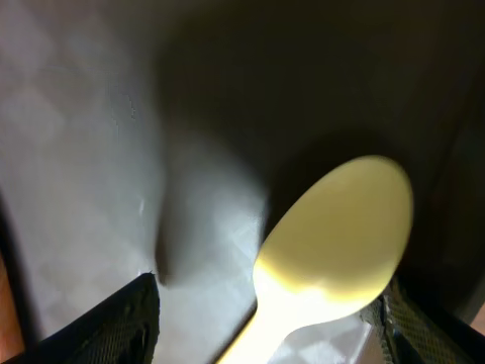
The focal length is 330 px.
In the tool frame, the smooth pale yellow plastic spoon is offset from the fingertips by 1.8 cm right, 2.6 cm up and 0.8 cm back.
